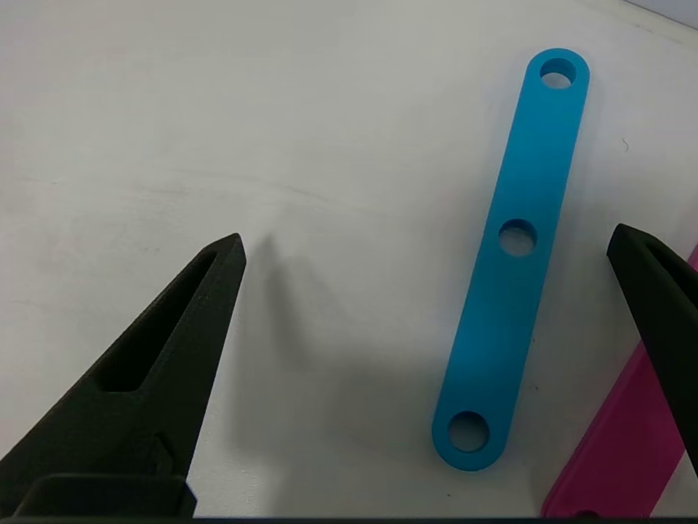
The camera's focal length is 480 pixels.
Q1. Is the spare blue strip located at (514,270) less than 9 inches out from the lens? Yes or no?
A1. Yes.

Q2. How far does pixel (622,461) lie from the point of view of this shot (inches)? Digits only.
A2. 4.0

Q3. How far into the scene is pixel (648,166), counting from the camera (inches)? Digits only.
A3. 4.9

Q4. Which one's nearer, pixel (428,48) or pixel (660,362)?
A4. pixel (660,362)

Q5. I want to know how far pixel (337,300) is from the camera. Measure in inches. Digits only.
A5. 5.2

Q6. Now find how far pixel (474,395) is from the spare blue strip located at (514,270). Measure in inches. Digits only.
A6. 1.3

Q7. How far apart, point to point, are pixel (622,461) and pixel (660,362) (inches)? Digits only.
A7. 1.0

